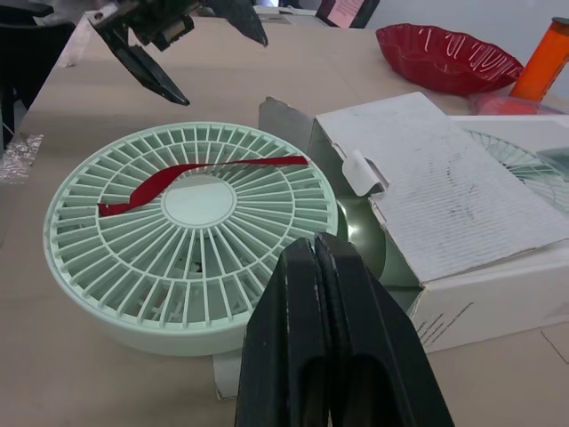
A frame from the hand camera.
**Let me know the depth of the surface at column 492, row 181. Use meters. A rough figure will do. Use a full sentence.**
From the lens, the surface at column 492, row 181 is about 0.19 metres away.

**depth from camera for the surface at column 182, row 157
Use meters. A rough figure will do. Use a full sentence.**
From the lens, the surface at column 182, row 157 is about 0.19 metres away.

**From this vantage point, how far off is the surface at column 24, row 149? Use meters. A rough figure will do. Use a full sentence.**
The surface at column 24, row 149 lies at roughly 0.31 metres from the camera.

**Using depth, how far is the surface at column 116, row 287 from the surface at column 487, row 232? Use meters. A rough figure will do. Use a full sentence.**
As the crow flies, the surface at column 116, row 287 to the surface at column 487, row 232 is 0.17 metres.

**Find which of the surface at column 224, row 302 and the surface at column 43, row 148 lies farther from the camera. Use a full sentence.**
Of the surface at column 224, row 302 and the surface at column 43, row 148, the more remote from the camera is the surface at column 43, row 148.

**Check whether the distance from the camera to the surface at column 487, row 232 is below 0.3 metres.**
yes

